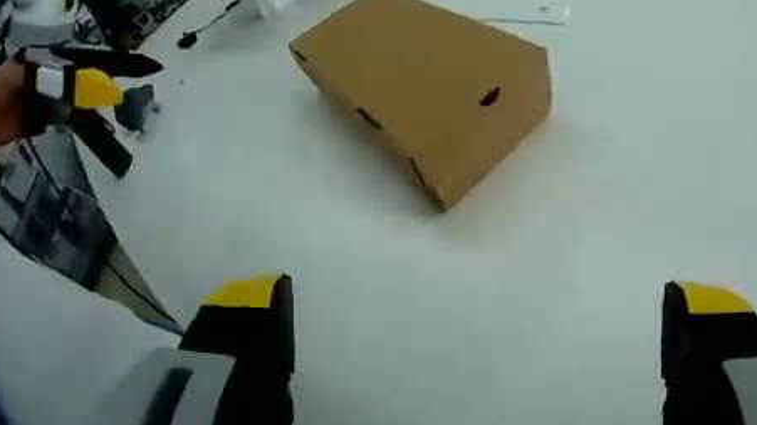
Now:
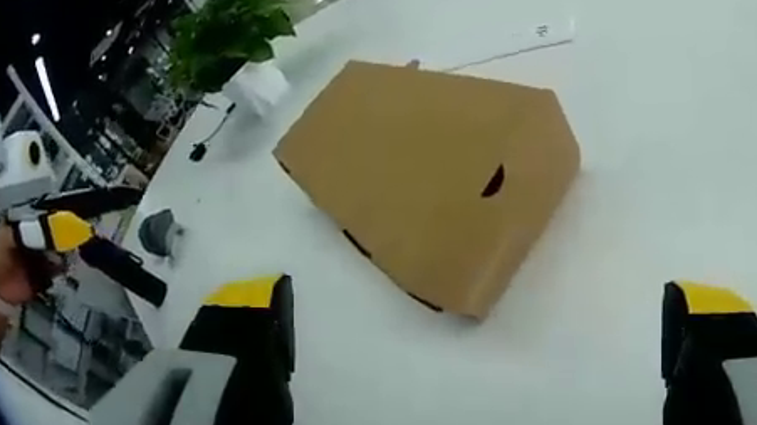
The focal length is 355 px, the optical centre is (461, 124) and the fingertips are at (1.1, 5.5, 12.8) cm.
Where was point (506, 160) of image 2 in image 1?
[501, 84]
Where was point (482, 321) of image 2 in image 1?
[447, 211]
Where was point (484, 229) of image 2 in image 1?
[474, 128]
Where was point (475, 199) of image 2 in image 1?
[473, 104]
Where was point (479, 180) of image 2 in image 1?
[478, 91]
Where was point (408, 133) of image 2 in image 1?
[425, 49]
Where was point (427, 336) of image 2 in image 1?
[397, 218]
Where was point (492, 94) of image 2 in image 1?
[497, 39]
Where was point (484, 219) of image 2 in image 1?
[476, 120]
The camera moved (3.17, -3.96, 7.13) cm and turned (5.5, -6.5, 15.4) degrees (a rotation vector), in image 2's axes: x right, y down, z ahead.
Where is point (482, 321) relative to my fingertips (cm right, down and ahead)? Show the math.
Match in image 1: (447, 211)
Lens distortion: too large to triangulate
Depth by eye ~ 23.7 cm
Right of the camera ~ 1.6 cm
Down from the camera ~ 14.9 cm
Offset = (right, down, depth) - fingertips = (1.6, 14.9, 23.7) - (1.1, 5.5, 12.8) = (0.5, 9.4, 10.9) cm
Is that point where the fingertips would close? no
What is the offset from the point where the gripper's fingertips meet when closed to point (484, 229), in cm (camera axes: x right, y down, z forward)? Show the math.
Match in image 1: (474, 128)
Lens distortion: small
Without the rotation = (474, 128) rotated by (-5.5, 6.5, -15.4) degrees = (520, 153)
Disparity in y = 153 - 229 = -76 px
Pixels from centre = 153 - 124 = 29 px
Depth = (focal length * move down - pixels from centre * move ahead) / disparity = (355 * (-3.96) - 29 * 7.13) / (-76) = (-1405.8 - 206.77) / (-76) = -1612.57 / (-76) = 21.2 cm
Right of the camera ~ 1.4 cm
Down from the camera ~ 6.5 cm
Offset = (right, down, depth) - fingertips = (1.4, 6.5, 21.2) - (1.1, 5.5, 12.8) = (0.3, 1.0, 8.4) cm
Is that point where the fingertips would close? no
